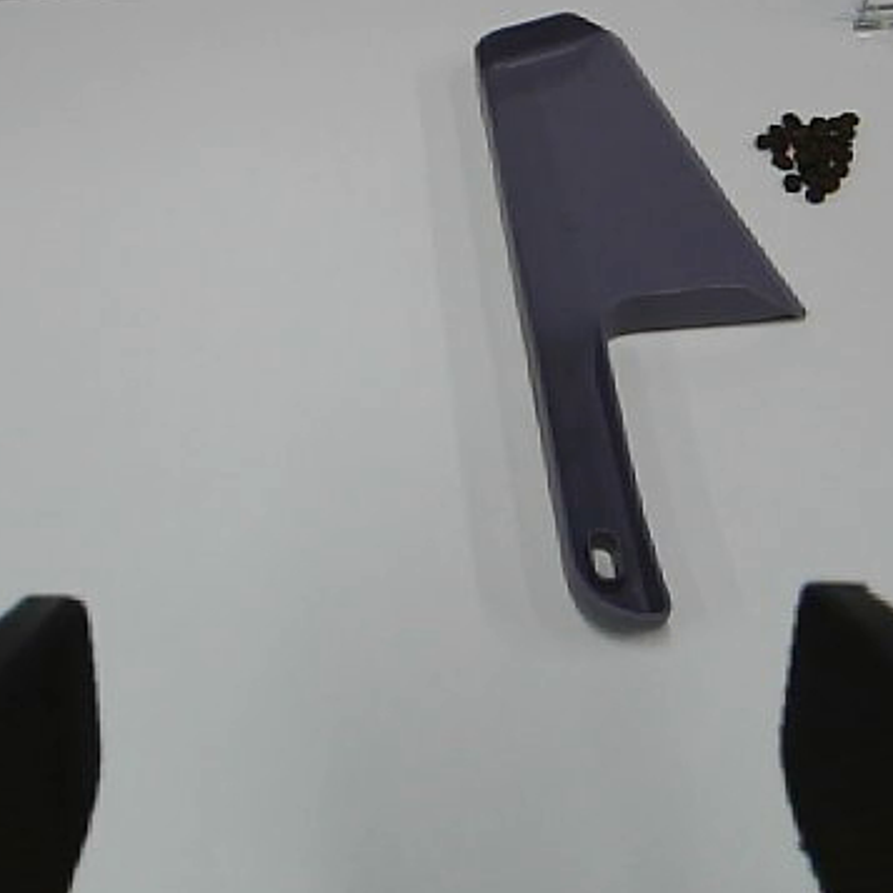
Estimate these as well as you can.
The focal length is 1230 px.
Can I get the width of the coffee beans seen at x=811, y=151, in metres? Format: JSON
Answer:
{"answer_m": 0.036}
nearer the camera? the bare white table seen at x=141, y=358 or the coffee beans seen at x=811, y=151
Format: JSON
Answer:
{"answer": "bare white table"}
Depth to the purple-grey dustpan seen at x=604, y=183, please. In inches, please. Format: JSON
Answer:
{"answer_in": 21.7}
